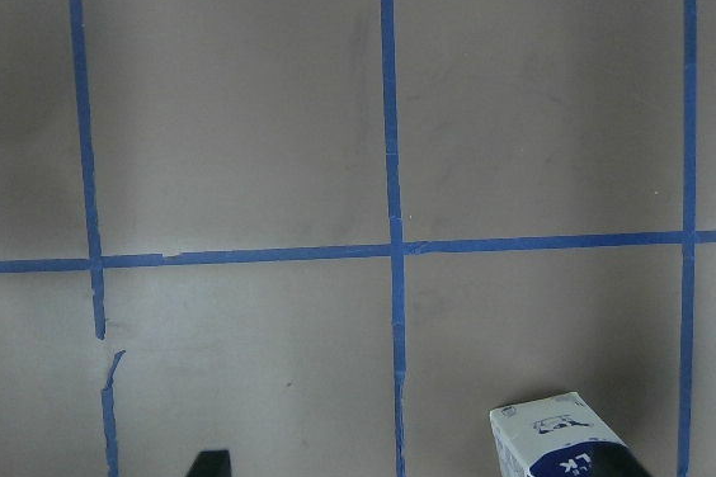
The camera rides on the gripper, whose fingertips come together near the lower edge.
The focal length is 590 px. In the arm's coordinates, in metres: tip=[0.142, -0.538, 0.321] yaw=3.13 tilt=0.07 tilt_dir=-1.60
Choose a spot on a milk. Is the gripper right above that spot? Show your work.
Milk: pixel (557, 462)
Where the gripper would land: (379, 300)
Offset right in the image ≈ 0.109 m
Offset up in the image ≈ -0.091 m
Image right, in the arm's axes = (cos(yaw), sin(yaw)) = (cos(3.13), sin(3.13)) = (-1.000, 0.012)
Image up, in the arm's axes = (-sin(yaw), cos(yaw)) = (-0.012, -1.000)
Move = offset right × image right + offset up × image up = 0.109 × (-1.000, 0.012) + (-0.091) × (-0.012, -1.000) = (-0.108, 0.092) m
Goal = tip + move = (0.142, -0.538) + (-0.108, 0.092) = (0.034, -0.446) m
Distance to move = √((-0.108)² + 0.092²) = 0.142 m
Lined up (within 0.02 m)? 0.142 ≥ 0.02, so no
